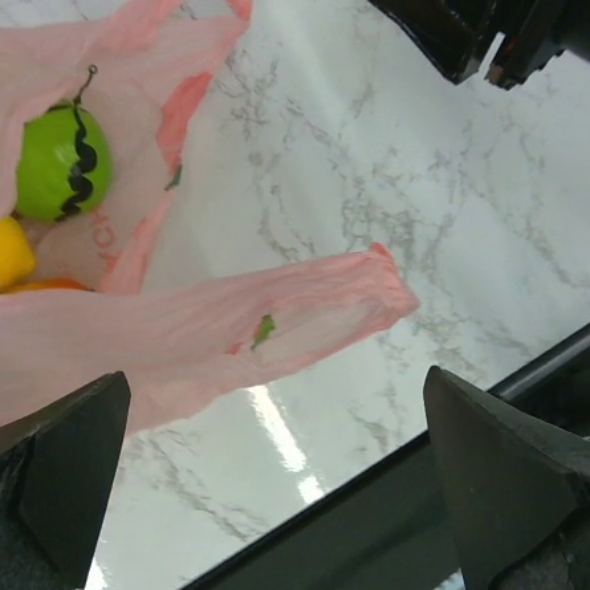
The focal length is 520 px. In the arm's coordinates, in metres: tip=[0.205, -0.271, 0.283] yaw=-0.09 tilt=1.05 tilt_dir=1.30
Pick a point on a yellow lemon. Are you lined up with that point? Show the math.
Yellow lemon: at (11, 252)
Where the gripper would land, going straight down: (172, 390)
Gap right in the image ≈ -0.110 m
Gap up in the image ≈ 0.087 m
Image right, in the arm's axes = (cos(yaw), sin(yaw)) = (cos(-0.09), sin(-0.09)) = (0.996, -0.090)
Image up, in the arm's axes = (-sin(yaw), cos(yaw)) = (0.090, 0.996)
Move = gap right · image right + gap up · image up = -0.110 · (0.996, -0.090) + 0.087 · (0.090, 0.996) = (-0.102, 0.097) m
New position = tip + move = (0.205, -0.271) + (-0.102, 0.097) = (0.103, -0.174) m
Length of the move = √((-0.102)² + 0.097²) = 0.141 m
Lined up (within 0.02 m)? 0.141 ≥ 0.02, so no
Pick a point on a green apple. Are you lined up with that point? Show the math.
Green apple: at (64, 173)
Where the gripper would land, going straight down: (172, 390)
Gap right in the image ≈ -0.078 m
Gap up in the image ≈ 0.135 m
Image right, in the arm's axes = (cos(yaw), sin(yaw)) = (cos(-0.09), sin(-0.09)) = (0.996, -0.090)
Image up, in the arm's axes = (-sin(yaw), cos(yaw)) = (0.090, 0.996)
Move = gap right · image right + gap up · image up = -0.078 · (0.996, -0.090) + 0.135 · (0.090, 0.996) = (-0.066, 0.141) m
New position = tip + move = (0.205, -0.271) + (-0.066, 0.141) = (0.139, -0.130) m
Length of the move = √((-0.066)² + 0.141²) = 0.156 m
Lined up (within 0.02 m)? 0.156 ≥ 0.02, so no
